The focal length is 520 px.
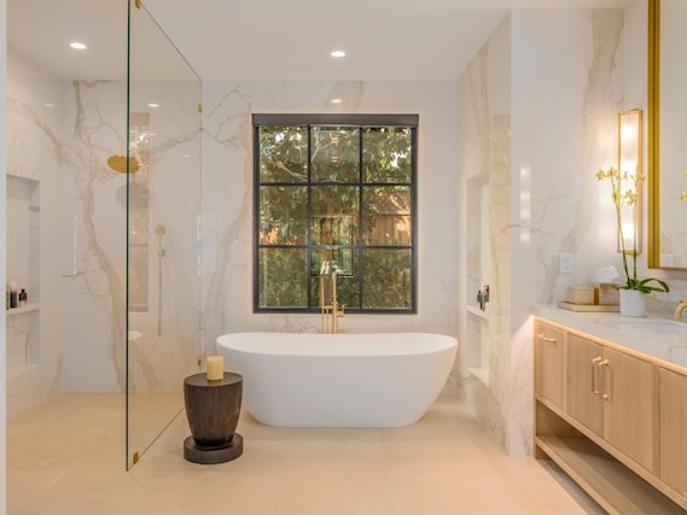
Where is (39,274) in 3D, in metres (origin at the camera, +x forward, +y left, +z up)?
(4.09, 2.41, -0.13)

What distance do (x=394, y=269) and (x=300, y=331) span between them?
100 cm

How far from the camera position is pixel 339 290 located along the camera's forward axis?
4.61m

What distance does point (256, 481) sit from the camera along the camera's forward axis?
2779mm

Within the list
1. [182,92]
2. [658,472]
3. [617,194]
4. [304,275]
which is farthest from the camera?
[304,275]

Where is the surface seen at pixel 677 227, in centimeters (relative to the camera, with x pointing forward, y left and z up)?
(268, -172, 16)

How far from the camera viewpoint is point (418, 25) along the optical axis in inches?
134

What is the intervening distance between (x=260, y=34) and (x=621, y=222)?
8.58ft

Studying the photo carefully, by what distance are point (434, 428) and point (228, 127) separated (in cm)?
298

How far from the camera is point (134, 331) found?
9.84 feet

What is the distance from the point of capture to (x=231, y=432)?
3.11m

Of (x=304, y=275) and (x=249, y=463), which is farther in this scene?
(x=304, y=275)

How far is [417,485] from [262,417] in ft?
4.28

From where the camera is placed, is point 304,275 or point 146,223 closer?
point 146,223

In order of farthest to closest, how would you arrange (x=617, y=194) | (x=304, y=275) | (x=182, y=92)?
(x=304, y=275), (x=182, y=92), (x=617, y=194)

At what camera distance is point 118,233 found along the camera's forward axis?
4484 mm

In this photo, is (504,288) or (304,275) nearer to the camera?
(504,288)

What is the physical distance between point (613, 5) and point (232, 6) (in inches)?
90.3

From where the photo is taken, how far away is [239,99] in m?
4.50

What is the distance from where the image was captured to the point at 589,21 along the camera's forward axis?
3.17 metres

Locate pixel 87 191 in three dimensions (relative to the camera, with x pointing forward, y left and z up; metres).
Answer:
(4.47, 2.22, 0.58)

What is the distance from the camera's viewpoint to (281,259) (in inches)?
182

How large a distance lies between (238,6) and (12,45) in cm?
183
